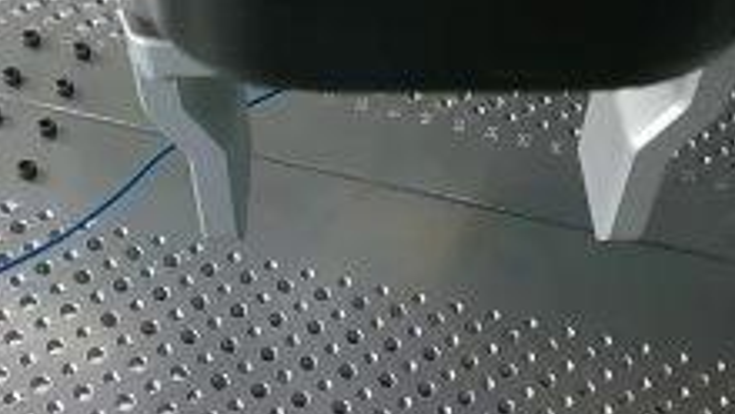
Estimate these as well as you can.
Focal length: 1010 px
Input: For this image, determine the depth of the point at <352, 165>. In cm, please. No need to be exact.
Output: 57
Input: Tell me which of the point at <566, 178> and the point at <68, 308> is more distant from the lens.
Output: point at <566, 178>
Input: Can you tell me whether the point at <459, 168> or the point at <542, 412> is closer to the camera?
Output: point at <542, 412>
